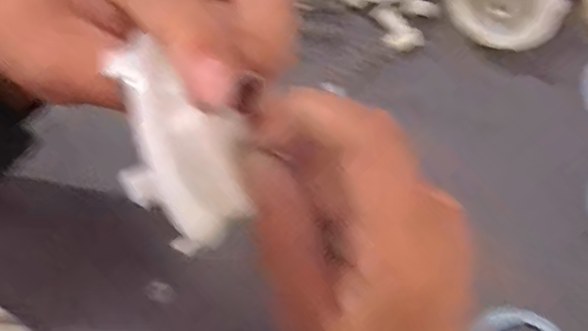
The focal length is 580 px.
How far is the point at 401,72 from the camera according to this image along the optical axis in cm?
32.9

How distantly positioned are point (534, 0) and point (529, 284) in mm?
163

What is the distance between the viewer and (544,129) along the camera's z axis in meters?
0.333

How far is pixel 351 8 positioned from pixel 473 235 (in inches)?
5.96

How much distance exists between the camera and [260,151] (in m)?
0.157

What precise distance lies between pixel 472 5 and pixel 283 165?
8.73 inches

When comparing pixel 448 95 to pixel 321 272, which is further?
pixel 448 95

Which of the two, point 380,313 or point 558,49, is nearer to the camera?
point 380,313

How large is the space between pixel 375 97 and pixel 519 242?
0.120 metres

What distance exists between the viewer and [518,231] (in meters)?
0.333

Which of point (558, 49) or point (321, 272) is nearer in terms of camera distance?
point (321, 272)

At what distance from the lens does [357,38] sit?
1.083ft

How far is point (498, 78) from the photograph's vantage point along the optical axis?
1.095 feet

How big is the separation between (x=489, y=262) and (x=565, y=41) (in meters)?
0.135

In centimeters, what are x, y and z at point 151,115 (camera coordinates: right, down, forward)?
(-3.2, -1.1, 13.2)

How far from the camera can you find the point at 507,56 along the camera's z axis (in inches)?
13.07

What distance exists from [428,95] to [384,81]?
2.7cm

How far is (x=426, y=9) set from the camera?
1.090 ft

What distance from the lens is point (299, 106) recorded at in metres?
0.149

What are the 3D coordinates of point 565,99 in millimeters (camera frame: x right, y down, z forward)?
(159, -39, 328)

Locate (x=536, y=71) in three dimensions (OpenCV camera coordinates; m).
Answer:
(0.142, -0.055, 0.330)
